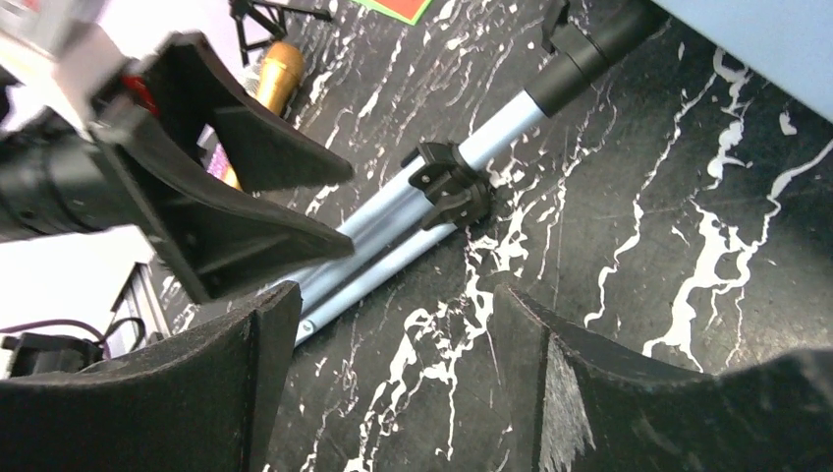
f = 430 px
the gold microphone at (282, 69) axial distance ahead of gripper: 40 cm.
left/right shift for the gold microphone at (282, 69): Left by 15 cm.
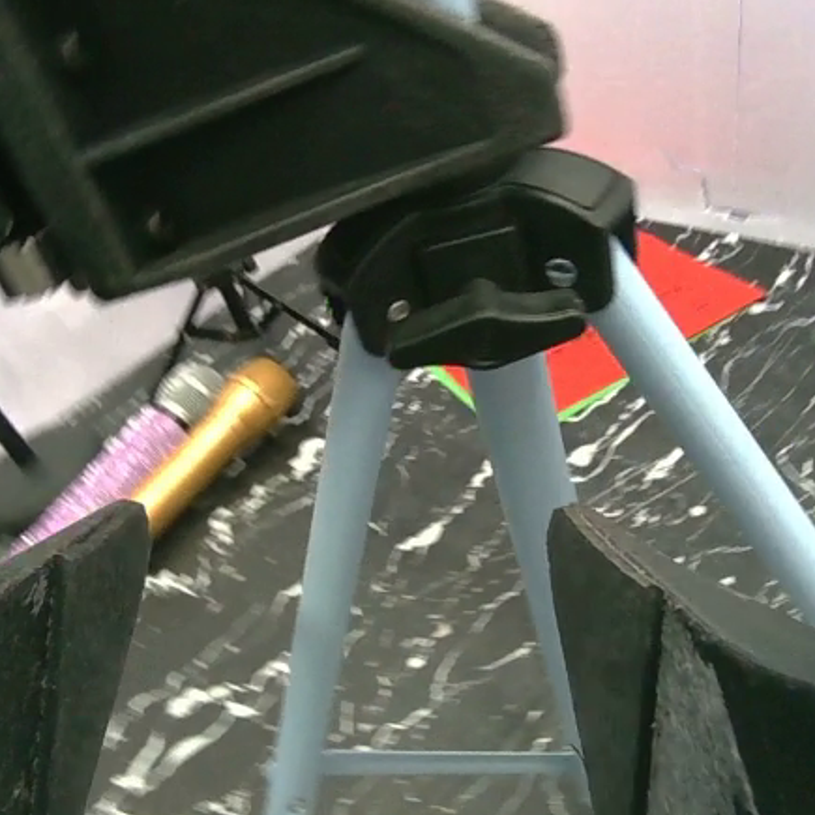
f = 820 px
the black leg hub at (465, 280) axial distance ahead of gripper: 3 cm.
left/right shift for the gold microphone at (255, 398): Left by 8 cm.
